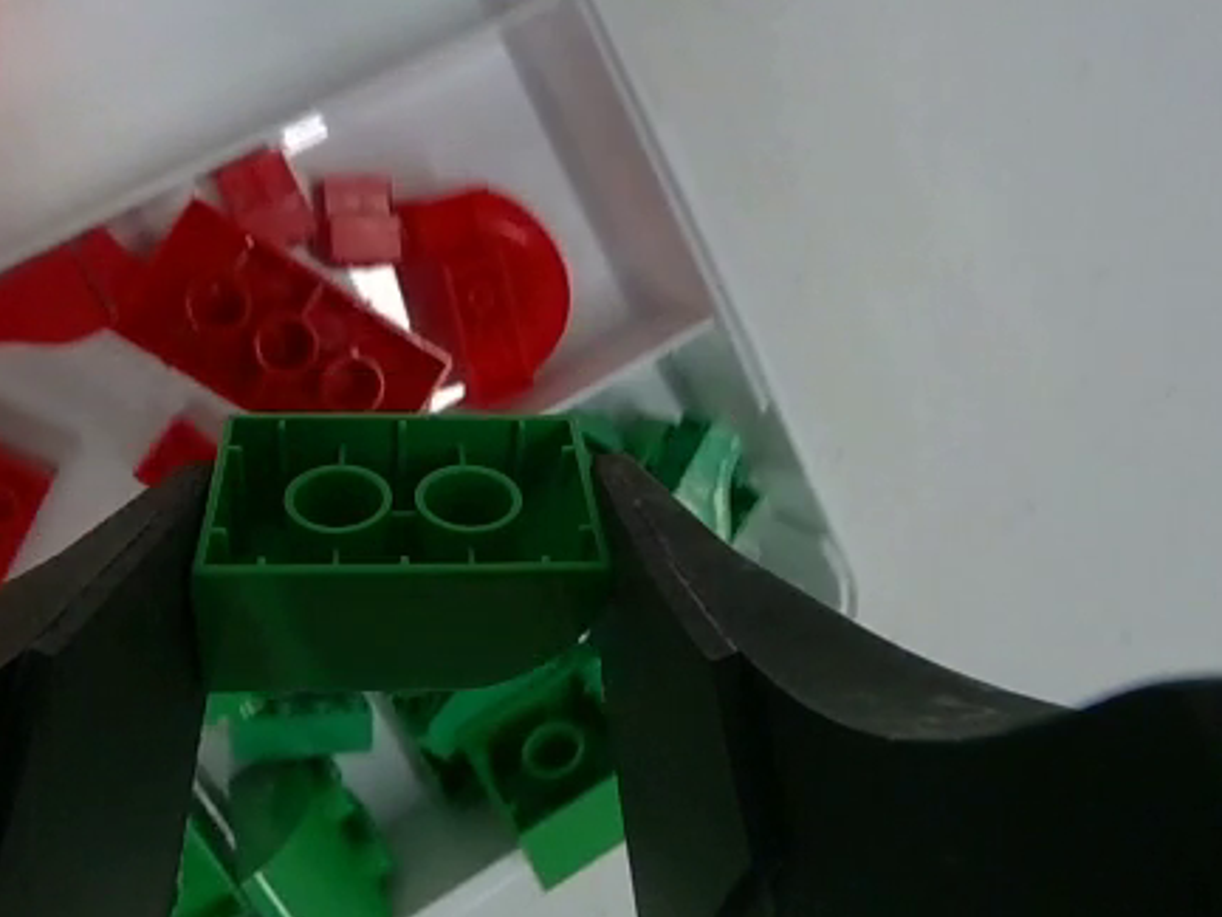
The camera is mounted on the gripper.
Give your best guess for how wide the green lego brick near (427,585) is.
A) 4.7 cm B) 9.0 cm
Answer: A)
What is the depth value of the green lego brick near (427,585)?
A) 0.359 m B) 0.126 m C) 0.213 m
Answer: B)
